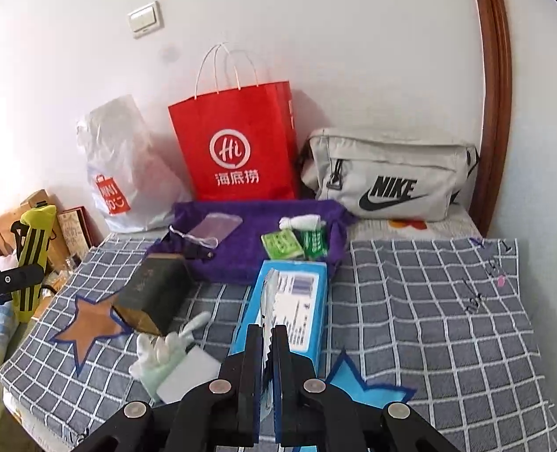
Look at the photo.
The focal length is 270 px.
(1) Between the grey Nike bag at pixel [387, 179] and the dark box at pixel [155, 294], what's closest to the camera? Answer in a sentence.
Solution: Looking at the grey Nike bag at pixel [387, 179] and the dark box at pixel [155, 294], the camera sits closer to the dark box.
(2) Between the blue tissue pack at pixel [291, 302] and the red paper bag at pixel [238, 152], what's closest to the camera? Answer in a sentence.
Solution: Looking at the blue tissue pack at pixel [291, 302] and the red paper bag at pixel [238, 152], the camera sits closer to the blue tissue pack.
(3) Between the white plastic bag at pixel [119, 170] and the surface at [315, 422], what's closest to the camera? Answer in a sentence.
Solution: Looking at the white plastic bag at pixel [119, 170] and the surface at [315, 422], the camera sits closer to the surface at [315, 422].
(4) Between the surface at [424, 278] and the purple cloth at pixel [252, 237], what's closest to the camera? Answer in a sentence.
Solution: Looking at the surface at [424, 278] and the purple cloth at pixel [252, 237], the camera sits closer to the surface at [424, 278].
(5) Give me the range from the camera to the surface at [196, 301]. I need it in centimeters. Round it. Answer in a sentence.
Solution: The camera sees the surface at [196, 301] at a depth of 40 centimeters.
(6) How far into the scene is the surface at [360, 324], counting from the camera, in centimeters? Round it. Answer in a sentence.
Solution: The range from the camera to the surface at [360, 324] is 33 centimeters.
